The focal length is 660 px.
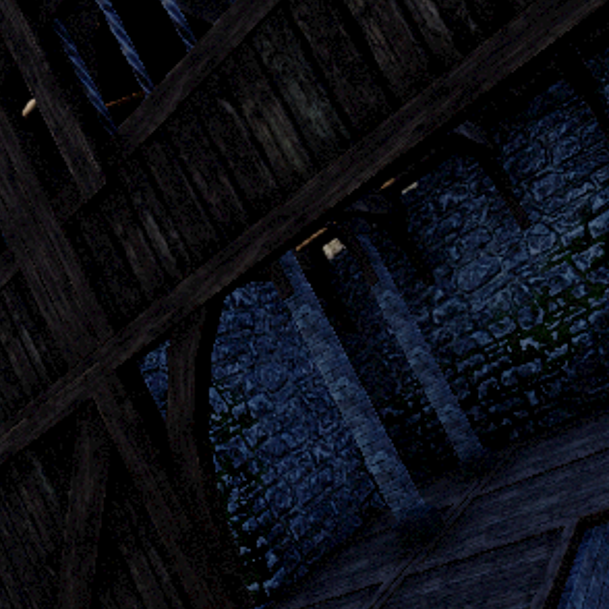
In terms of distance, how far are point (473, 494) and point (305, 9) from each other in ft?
30.9

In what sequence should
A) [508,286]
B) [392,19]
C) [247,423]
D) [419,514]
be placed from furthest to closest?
[508,286], [247,423], [419,514], [392,19]

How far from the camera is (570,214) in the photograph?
13.8m

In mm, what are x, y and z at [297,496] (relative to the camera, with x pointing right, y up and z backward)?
(-149, -3615, -12009)

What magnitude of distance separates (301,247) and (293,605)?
8243 millimetres

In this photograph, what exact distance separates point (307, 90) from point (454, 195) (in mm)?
12199

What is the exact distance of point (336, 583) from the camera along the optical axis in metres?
9.36

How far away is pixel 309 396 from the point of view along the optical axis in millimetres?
14110

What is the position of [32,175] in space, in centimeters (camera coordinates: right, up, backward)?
(-162, 74, -396)

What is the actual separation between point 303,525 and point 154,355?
162 inches

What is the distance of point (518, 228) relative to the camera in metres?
14.2

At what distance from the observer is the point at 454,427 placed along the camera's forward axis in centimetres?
1244

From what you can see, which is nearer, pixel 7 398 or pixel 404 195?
pixel 7 398

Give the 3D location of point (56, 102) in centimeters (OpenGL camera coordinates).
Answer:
(-135, 107, -370)

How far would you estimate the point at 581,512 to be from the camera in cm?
727

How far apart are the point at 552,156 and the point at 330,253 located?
5147mm

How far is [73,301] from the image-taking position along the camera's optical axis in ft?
12.8

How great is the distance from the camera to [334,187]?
3.03 meters

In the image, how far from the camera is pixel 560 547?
6.47 metres

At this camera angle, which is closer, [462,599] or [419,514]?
[462,599]

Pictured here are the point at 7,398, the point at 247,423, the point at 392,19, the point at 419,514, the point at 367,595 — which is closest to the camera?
the point at 392,19

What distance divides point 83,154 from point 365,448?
7068 mm

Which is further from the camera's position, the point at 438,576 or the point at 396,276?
the point at 396,276
